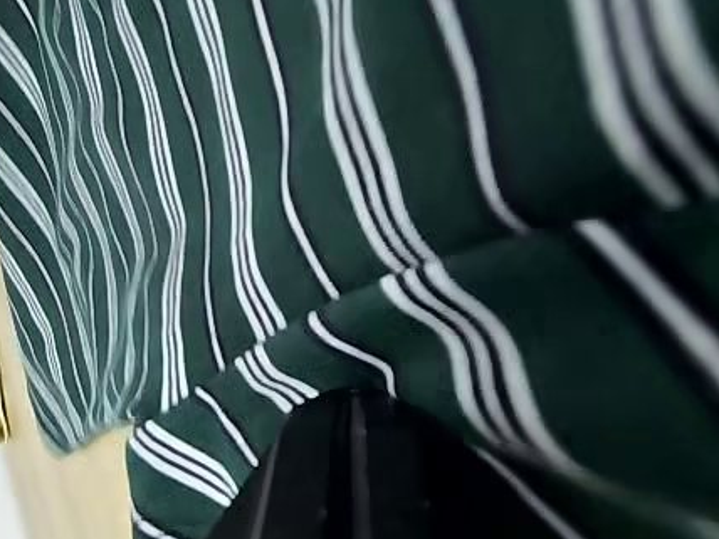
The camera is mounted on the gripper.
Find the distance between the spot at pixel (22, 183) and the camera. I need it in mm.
Approximately 262 millimetres
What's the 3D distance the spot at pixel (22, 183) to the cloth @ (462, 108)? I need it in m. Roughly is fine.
Approximately 0.26 metres
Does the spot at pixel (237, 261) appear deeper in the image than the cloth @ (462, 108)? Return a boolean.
True
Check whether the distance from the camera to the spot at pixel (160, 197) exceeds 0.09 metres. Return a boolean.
True
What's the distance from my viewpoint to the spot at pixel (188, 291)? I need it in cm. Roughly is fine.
Approximately 14 centimetres
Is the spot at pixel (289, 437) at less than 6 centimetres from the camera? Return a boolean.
False
